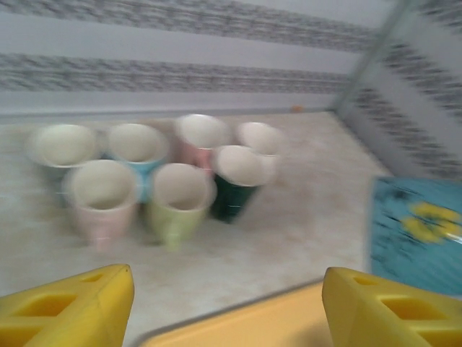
Would the light blue mug located at (138, 146) be left of centre in a horizontally flipped copy of this image?
[A] yes [B] no

B

If the robot was trying to centre the light blue mug located at (138, 146), did its aim overshoot to the right?
[A] yes [B] no

A

